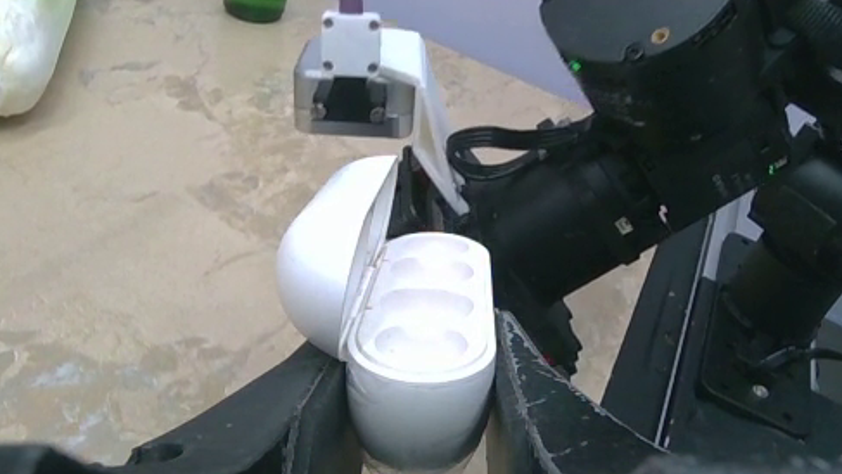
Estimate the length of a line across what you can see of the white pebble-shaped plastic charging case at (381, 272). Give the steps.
Physical size ≈ 5.1 cm
Endpoints: (329, 181), (478, 441)
Apparent size = sqrt((478 - 329)^2 + (441 - 181)^2) = 300 px
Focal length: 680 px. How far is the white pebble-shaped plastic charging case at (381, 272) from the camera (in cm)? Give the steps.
Distance from the camera = focal length * physical size / apparent size = 680 * 5.1 / 300 = 11.6 cm
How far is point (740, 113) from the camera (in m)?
0.206
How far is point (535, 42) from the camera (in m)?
0.752
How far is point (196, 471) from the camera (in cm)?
6.3
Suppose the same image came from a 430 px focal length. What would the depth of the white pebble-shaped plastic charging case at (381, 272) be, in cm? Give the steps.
Distance from the camera = focal length * physical size / apparent size = 430 * 5.1 / 300 = 7.3 cm
